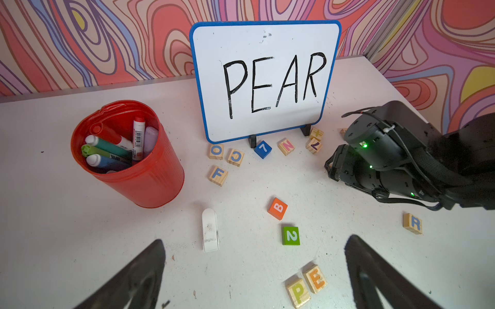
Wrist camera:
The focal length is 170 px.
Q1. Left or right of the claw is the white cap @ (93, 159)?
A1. Left

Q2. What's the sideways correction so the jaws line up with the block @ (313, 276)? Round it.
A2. Right: 11 cm

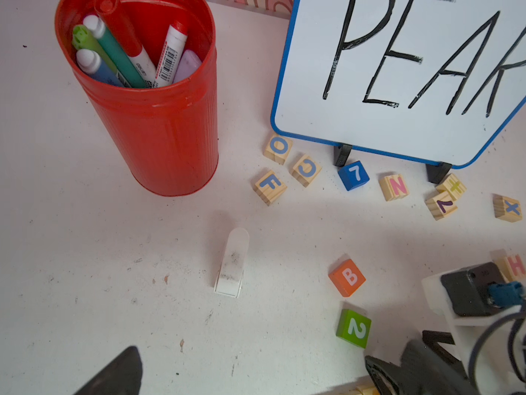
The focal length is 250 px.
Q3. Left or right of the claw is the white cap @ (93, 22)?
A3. Left

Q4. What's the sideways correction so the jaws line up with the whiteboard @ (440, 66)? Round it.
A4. Right: 20 cm

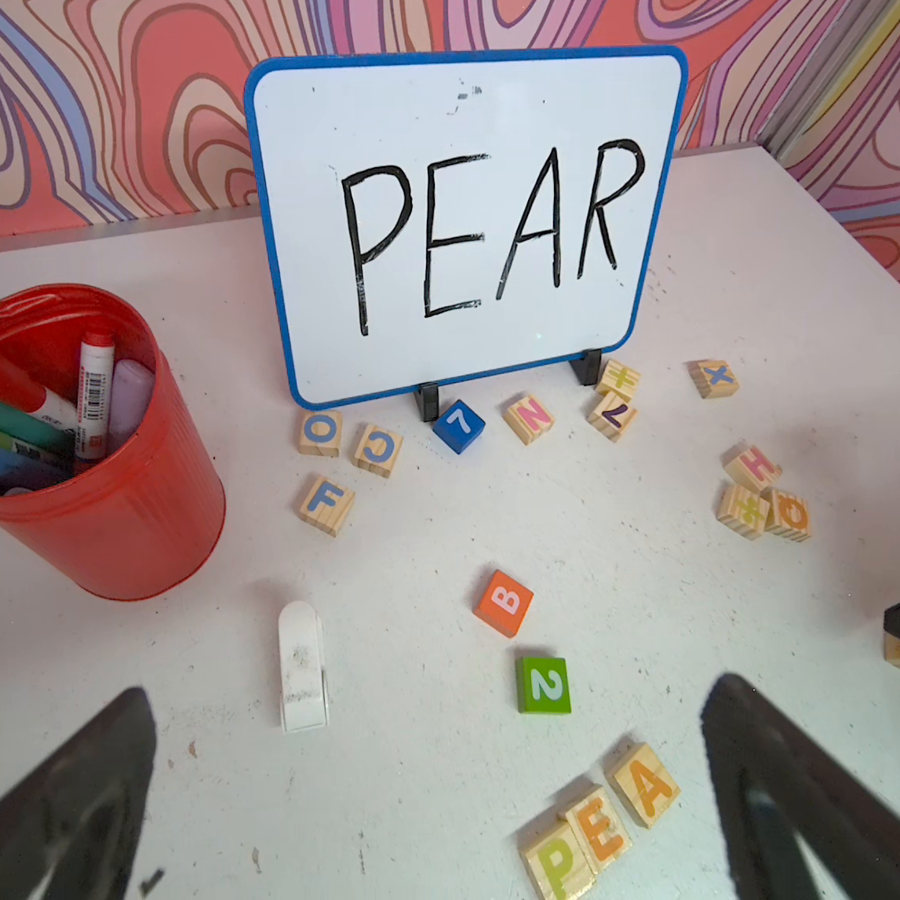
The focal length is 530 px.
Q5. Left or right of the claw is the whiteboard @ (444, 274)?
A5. Right

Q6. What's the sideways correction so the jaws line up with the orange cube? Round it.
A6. Right: 7 cm

